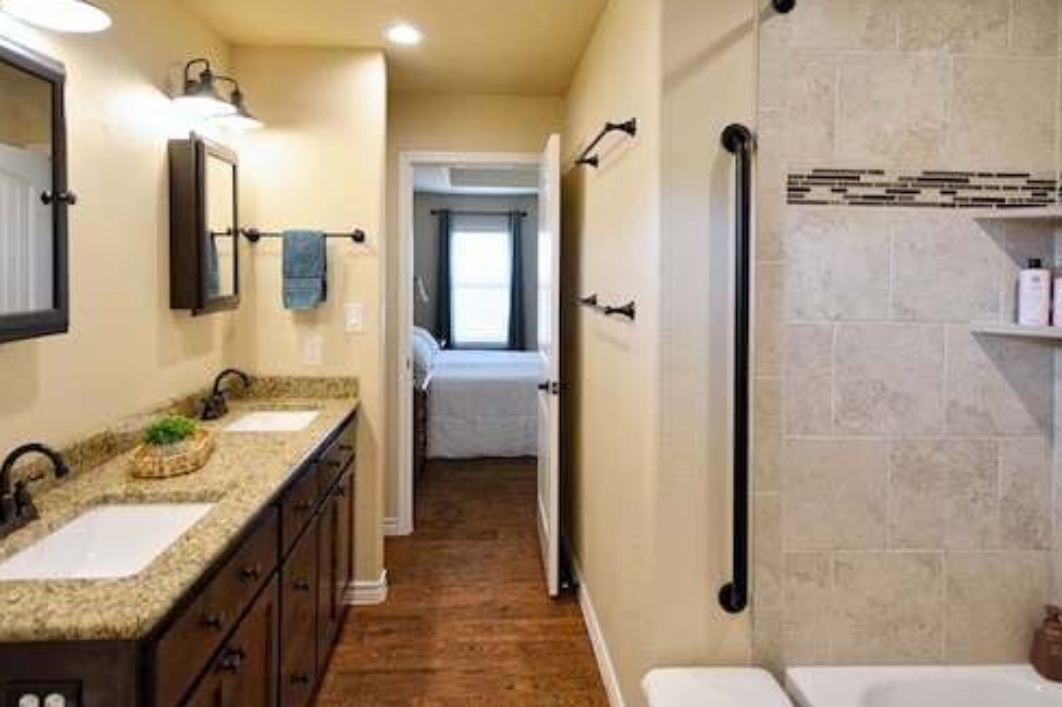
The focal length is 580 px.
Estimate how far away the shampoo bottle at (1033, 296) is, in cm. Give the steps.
Edge pixels: (1035, 258), (1032, 326)
True span ≈ 18.0 cm
Span in pixels = √((1035 − 1032)² + (326 − 258)²) = 68 px
Distance from the camera = focal length × true span ÷ span in pixels = 580 × 18.0 ÷ 68 = 153.5 cm
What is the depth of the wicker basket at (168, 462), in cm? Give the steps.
Edge pixels: (128, 469), (215, 445)
True span ≈ 25.5 cm
Span in pixels = √((215 − 128)² + (469 − 445)²) = 90 px
Distance from the camera = focal length × true span ÷ span in pixels = 580 × 25.5 ÷ 90 = 164.3 cm
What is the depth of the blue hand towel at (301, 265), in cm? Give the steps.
Edge pixels: (304, 229), (305, 309)
True span ≈ 35.6 cm
Span in pixels = √((305 − 304)² + (309 − 229)²) = 80 px
Distance from the camera = focal length × true span ÷ span in pixels = 580 × 35.6 ÷ 80 = 258.1 cm
